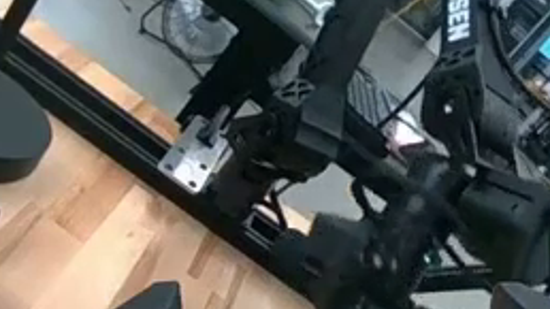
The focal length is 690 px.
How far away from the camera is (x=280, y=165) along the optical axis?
0.704 meters

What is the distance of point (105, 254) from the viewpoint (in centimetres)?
67.6

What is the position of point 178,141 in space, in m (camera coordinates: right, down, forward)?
(-0.126, -0.016, 0.901)

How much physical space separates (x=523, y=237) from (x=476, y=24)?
18.5 centimetres

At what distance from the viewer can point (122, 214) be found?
2.463ft

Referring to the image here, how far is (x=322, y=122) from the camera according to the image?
0.663 meters

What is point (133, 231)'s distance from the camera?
74.0 centimetres

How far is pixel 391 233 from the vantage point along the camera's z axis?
1.731 ft

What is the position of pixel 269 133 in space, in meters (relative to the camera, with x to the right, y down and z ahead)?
(-0.005, -0.021, 0.708)

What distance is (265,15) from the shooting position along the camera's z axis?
1255 mm

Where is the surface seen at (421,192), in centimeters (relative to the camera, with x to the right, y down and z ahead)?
(11.5, 3.1, 54.1)

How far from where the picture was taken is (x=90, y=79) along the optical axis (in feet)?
3.075

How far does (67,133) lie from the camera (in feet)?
2.671

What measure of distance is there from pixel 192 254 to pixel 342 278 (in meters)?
0.295

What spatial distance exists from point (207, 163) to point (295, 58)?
45.1cm

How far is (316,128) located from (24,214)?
0.287 m
